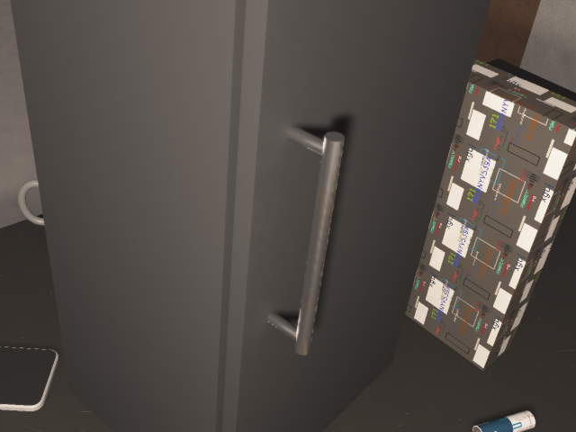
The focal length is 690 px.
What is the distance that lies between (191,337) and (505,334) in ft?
1.384

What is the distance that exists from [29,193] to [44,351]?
135.3cm

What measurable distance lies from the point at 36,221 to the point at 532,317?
64.4cm

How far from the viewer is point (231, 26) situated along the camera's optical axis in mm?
338

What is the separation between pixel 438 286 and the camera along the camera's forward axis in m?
0.788

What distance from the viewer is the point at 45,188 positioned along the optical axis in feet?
1.802

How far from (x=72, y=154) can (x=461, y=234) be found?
42.2 cm

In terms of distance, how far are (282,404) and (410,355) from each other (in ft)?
0.864

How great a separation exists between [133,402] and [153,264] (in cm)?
18.9

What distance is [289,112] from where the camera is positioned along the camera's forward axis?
1.256 ft

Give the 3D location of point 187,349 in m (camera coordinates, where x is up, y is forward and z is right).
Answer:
(-0.099, 0.506, -0.074)

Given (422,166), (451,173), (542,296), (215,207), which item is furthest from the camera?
(542,296)

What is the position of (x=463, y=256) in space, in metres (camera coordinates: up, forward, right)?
(-0.044, 0.745, 0.189)

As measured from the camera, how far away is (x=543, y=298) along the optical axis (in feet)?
2.941

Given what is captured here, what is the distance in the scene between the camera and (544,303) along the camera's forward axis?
88.8cm

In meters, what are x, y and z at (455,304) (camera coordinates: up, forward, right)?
(-0.100, 0.778, 0.190)

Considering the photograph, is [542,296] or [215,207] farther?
[542,296]

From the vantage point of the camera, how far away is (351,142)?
458 mm

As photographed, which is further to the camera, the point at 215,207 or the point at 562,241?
the point at 562,241

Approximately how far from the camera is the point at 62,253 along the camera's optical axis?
0.580 metres

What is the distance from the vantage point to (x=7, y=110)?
234.8 centimetres

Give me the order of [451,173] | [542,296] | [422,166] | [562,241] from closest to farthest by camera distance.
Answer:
1. [422,166]
2. [451,173]
3. [542,296]
4. [562,241]

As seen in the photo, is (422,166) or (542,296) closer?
(422,166)
